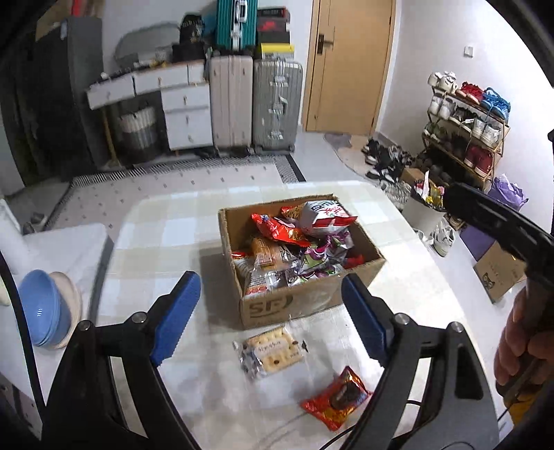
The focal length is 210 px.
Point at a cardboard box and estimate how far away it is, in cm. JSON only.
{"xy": [304, 267], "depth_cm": 28.3}
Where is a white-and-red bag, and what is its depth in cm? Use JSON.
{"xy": [323, 216], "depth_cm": 30.5}
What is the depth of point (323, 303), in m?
0.30
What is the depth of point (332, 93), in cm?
200.7
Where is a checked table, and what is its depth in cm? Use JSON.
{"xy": [166, 235], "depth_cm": 43.8}
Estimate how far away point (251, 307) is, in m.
0.24
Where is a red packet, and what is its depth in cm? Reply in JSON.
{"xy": [280, 232], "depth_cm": 31.2}
